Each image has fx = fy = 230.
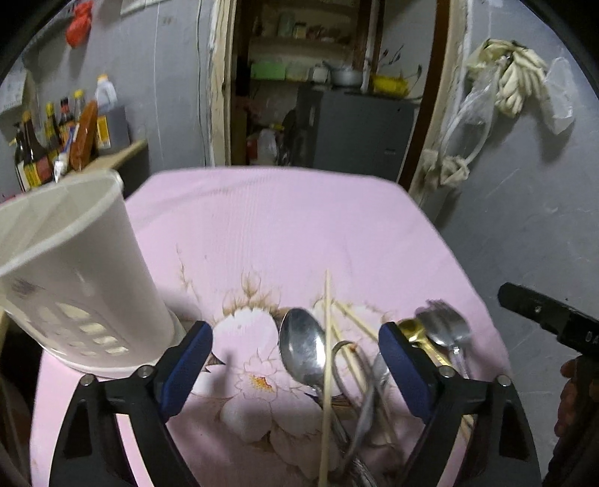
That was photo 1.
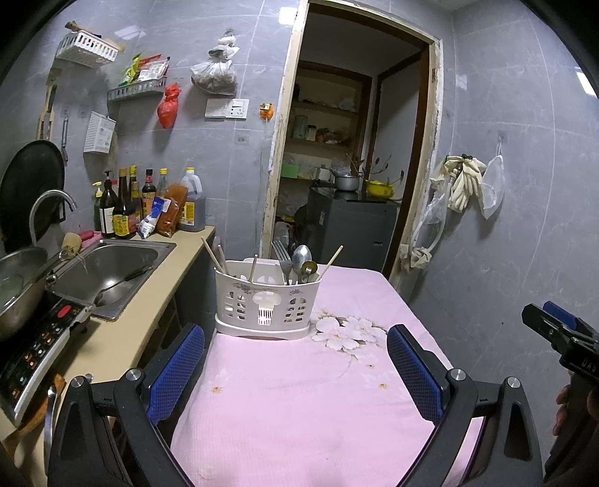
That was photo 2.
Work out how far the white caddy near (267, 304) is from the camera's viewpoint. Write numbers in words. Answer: Thirty-eight centimetres.
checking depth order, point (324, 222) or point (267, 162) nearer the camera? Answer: Point (267, 162).
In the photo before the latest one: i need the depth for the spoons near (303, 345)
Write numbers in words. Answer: Sixteen centimetres.
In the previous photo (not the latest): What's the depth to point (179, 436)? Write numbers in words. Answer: Ten centimetres.
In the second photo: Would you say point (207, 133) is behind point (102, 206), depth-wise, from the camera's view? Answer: Yes.
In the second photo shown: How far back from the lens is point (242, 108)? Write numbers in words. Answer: Seventy-four centimetres.
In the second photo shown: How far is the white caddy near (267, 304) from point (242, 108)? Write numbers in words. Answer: Seventy-seven centimetres.
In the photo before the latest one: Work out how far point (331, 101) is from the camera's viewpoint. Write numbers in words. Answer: Seventy-nine centimetres.
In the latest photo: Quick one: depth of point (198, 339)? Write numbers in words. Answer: Ten centimetres.
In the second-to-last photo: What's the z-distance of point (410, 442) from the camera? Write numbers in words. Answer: Eleven centimetres.
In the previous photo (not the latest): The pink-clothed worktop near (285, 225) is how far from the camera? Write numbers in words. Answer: Twenty-six centimetres.
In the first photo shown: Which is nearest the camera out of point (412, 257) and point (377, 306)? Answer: Point (377, 306).
